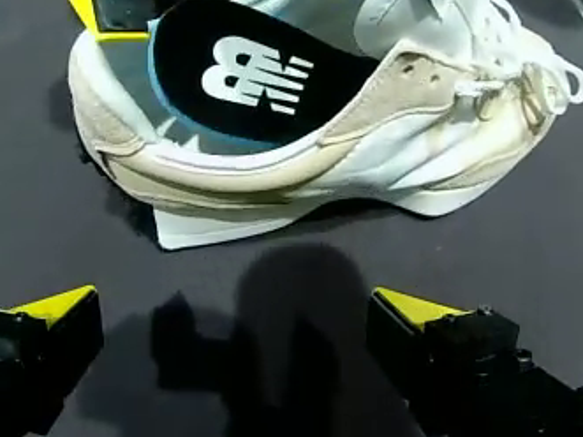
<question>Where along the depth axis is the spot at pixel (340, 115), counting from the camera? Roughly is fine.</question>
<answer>119 millimeters</answer>
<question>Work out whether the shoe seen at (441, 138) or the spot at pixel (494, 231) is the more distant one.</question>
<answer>The spot at pixel (494, 231)</answer>
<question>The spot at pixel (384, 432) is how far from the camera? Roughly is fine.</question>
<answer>183 millimeters</answer>
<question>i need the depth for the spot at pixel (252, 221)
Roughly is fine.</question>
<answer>187 millimeters</answer>
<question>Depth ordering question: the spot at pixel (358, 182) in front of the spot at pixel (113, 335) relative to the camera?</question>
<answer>Yes</answer>
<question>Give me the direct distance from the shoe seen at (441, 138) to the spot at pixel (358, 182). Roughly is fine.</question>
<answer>44 millimeters</answer>
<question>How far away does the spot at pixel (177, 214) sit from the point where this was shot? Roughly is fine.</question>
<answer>169 millimeters</answer>
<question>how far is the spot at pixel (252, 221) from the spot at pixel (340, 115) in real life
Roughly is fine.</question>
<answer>84 millimeters</answer>
